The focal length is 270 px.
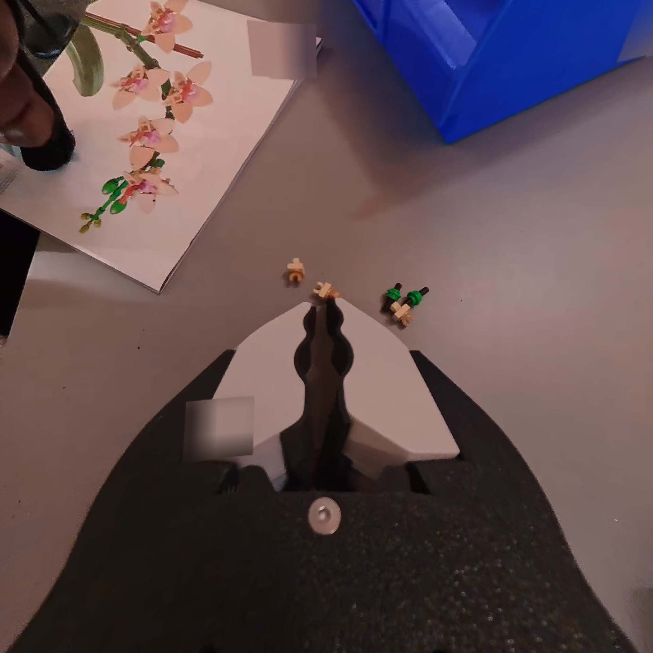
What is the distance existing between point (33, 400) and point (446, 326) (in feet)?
0.724

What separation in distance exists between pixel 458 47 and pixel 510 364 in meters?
0.140

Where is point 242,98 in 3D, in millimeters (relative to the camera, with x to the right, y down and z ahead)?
(-55, -150, 180)

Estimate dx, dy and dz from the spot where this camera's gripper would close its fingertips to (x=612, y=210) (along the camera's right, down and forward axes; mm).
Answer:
(154, -52, 3)

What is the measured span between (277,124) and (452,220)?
12.6 cm

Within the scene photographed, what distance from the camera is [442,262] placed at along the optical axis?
0.485ft

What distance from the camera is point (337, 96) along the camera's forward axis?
177 mm

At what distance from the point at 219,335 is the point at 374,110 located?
168 mm

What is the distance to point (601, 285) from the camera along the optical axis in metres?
0.139

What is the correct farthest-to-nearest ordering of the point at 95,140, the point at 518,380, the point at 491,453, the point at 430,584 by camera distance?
the point at 95,140
the point at 518,380
the point at 491,453
the point at 430,584

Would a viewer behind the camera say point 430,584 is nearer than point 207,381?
Yes

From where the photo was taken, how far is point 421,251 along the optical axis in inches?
5.91

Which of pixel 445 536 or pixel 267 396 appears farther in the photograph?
pixel 267 396

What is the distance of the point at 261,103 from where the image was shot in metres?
0.179

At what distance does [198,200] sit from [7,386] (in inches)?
5.73

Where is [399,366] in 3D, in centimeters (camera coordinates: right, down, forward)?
(2.3, 1.3, 8.8)

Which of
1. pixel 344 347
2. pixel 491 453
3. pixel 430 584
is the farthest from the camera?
pixel 344 347

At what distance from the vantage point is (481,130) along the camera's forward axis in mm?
163

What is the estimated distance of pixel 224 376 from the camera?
84mm

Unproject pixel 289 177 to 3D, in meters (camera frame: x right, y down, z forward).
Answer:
(-0.022, -0.090, 0.166)

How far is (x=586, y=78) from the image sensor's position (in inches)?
6.18

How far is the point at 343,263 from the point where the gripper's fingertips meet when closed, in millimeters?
28

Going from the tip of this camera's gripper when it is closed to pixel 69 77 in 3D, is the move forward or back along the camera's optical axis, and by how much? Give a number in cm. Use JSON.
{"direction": "forward", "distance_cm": 5.2}

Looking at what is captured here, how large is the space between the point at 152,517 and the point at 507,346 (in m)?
0.151

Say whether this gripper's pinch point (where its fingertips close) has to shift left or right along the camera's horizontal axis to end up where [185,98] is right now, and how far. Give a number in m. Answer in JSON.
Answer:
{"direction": "left", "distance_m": 0.093}

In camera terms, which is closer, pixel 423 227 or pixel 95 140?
pixel 423 227

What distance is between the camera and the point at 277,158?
6.68 inches
